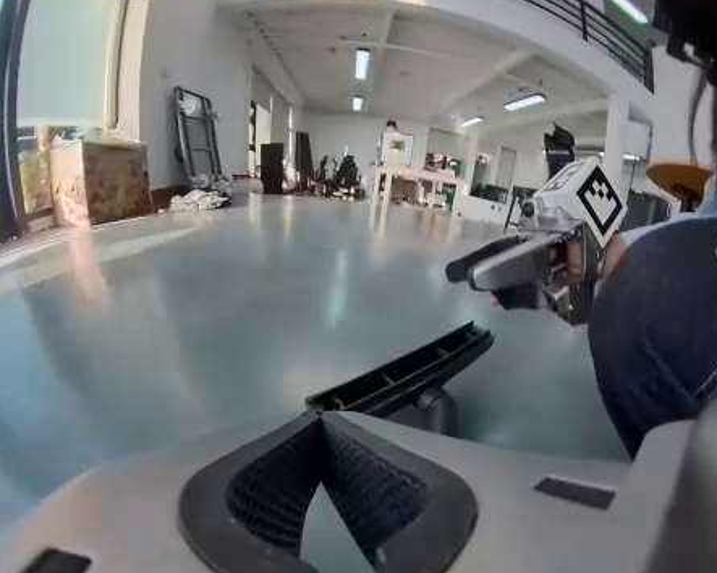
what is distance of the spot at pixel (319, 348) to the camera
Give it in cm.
Approximately 37.6 centimetres.
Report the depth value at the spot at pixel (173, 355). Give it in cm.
The camera is 29.2 centimetres from the spot at pixel (173, 355).
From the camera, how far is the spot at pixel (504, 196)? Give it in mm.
Around 7695 millimetres.
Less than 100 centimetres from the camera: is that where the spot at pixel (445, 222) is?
No.
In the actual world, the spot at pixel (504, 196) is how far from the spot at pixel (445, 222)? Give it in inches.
Roughly 288.7 inches in a straight line.
